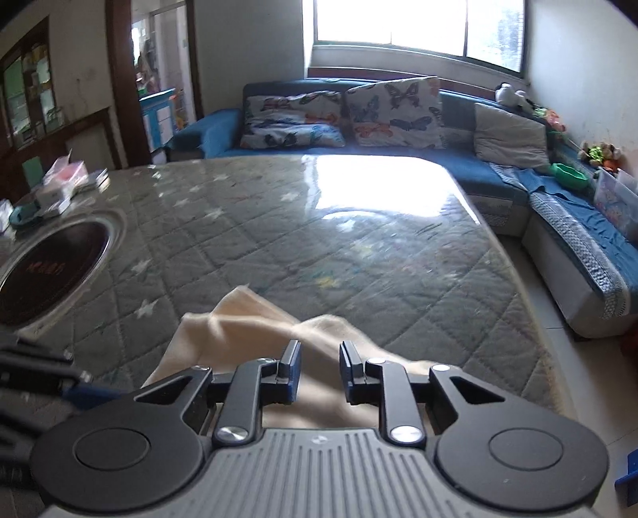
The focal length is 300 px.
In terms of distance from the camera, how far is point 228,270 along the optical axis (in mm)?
267

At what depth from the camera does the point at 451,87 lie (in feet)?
5.89

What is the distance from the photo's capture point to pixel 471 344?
0.20m

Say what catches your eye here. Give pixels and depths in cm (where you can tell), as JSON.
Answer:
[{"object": "round dark inset", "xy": [52, 263]}, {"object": "blue sofa", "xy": [458, 169], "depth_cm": 137.3}]

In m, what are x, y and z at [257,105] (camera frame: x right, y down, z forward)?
(-0.391, -1.079, 1.619)

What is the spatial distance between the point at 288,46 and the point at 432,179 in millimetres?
1833

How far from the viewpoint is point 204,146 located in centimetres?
124.7

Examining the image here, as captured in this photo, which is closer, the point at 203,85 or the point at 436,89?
the point at 436,89

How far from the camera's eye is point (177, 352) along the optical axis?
0.552 ft

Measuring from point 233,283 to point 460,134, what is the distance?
6.430 feet

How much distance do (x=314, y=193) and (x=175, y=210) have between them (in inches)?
7.58

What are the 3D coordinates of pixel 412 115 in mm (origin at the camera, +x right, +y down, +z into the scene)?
(567, -982, 1553)

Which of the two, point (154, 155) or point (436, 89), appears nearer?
point (436, 89)

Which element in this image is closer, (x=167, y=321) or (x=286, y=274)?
(x=167, y=321)

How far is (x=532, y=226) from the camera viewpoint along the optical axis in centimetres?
127.4

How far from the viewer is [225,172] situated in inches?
18.05

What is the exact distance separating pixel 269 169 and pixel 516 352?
0.42 metres

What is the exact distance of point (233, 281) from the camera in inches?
10.08
